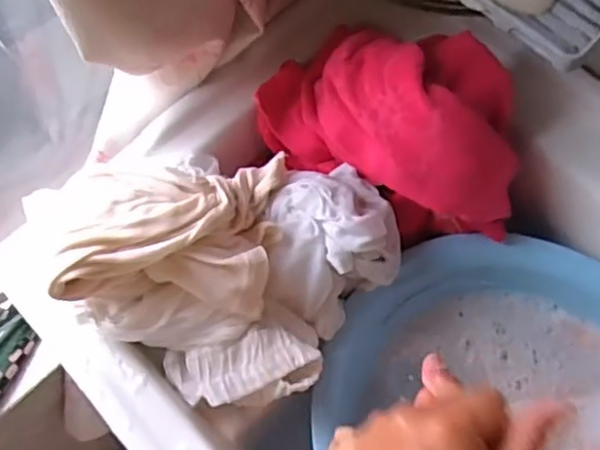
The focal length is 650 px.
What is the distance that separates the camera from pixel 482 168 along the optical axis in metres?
0.539

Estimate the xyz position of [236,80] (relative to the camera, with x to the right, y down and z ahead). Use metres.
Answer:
(-0.061, -0.138, 0.624)

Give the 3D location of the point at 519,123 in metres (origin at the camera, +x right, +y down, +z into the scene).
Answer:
(0.207, -0.096, 0.614)

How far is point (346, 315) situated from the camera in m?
0.601

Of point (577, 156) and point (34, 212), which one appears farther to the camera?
point (577, 156)

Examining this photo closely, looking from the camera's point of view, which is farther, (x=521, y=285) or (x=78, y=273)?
(x=521, y=285)

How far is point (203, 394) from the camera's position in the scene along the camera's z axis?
522 millimetres

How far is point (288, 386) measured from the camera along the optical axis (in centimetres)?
51.8

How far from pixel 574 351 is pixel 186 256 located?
39.8cm

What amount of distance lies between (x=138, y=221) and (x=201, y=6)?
18.1 centimetres

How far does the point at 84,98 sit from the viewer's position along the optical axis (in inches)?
33.61

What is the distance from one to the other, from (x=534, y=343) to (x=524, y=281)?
6.1 cm

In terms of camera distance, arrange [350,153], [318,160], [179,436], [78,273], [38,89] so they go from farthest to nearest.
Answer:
1. [38,89]
2. [318,160]
3. [350,153]
4. [179,436]
5. [78,273]

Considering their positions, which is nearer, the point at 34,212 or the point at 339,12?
the point at 34,212

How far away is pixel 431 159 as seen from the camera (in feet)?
1.717

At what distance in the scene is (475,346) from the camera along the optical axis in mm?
638

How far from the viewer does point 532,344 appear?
0.634 meters

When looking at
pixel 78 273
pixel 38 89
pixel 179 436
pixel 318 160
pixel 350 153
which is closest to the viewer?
pixel 78 273

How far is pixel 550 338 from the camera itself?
2.095 feet

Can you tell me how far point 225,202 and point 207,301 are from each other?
0.253ft

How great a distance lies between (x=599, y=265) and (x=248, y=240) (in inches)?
13.35

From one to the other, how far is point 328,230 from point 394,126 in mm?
99

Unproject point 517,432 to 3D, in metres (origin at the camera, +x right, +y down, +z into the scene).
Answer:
(0.111, 0.106, 0.333)
